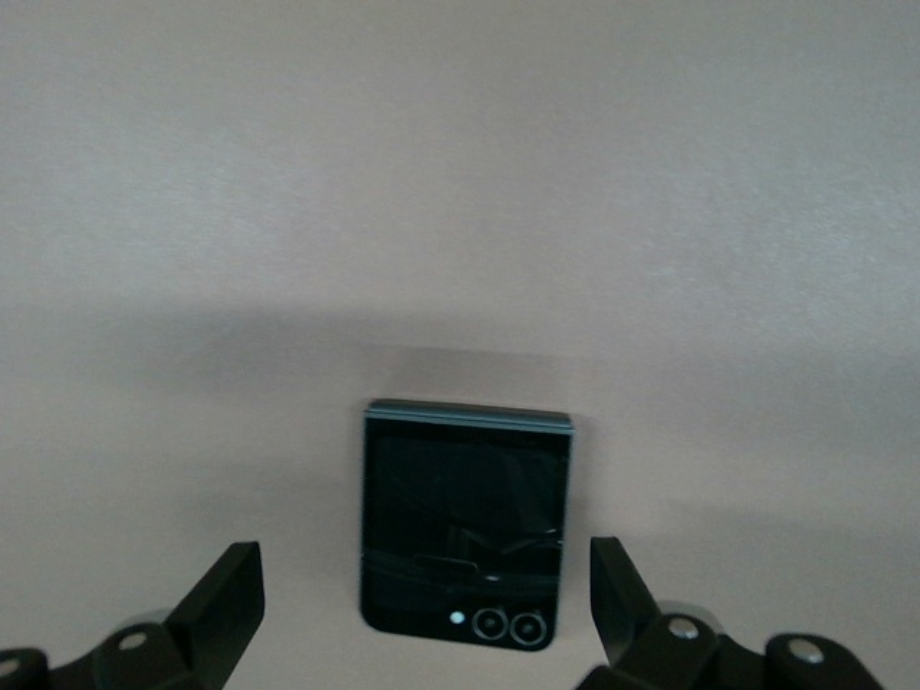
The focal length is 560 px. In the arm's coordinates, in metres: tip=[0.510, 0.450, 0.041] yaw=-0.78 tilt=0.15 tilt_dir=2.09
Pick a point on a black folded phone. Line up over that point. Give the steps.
Black folded phone: at (463, 509)
Going straight down, the gripper lands at: (443, 513)
Error right in the picture ≈ 0.007 m
Error up in the picture ≈ 0.001 m
Picture right, in the arm's axes = (cos(yaw), sin(yaw)) = (cos(-0.78), sin(-0.78)) = (0.711, -0.703)
Picture up, in the arm's axes = (-sin(yaw), cos(yaw)) = (0.703, 0.711)
Move = error right × picture right + error up × picture up = 0.007 × (0.711, -0.703) + 0.001 × (0.703, 0.711) = (0.006, -0.004) m
New position = tip + move = (0.510, 0.450) + (0.006, -0.004) = (0.516, 0.446) m
Distance to move = √(0.006² + (-0.004)²) = 0.007 m
Lined up already (within 0.02 m)? 0.007 < 0.02, so yes
